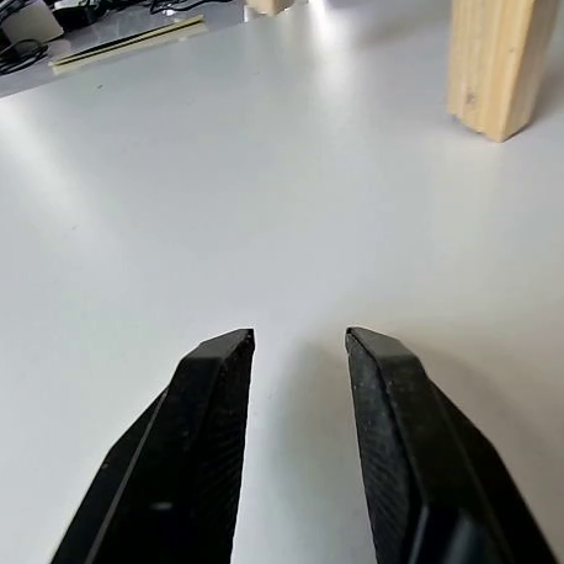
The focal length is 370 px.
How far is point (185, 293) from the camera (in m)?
0.151
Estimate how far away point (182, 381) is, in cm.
6.8
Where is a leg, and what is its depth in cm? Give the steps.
Position in the image: (503, 32)
Edges: (448, 62), (541, 69)
Apparent size = √((541 - 448)² + (69 - 62)²) = 93 px
Real size ≈ 4.4 cm
Depth = focal length × real size / apparent size = 370 × 4.4 / 93 = 17.5 cm
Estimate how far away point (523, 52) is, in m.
0.163
